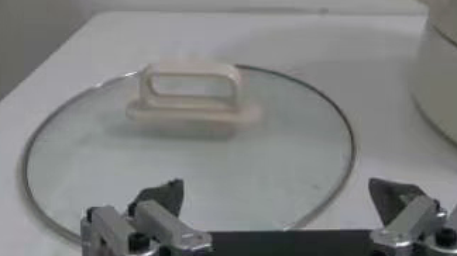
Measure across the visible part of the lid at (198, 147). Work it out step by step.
True size ≈ 28.3 cm
Endpoints: (24, 156), (353, 139)
Size in pixels = √((353 − 24)² + (156 − 139)²) = 329 px
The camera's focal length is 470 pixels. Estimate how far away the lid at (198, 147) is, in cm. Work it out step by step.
Depth = focal length × true size ÷ size in pixels = 470 × 28.3 ÷ 329 = 40.4 cm
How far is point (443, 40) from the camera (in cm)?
38.8
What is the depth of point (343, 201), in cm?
34.4
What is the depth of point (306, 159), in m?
0.384
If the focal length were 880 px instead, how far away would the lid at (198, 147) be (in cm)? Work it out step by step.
Depth = focal length × true size ÷ size in pixels = 880 × 28.3 ÷ 329 = 75.7 cm
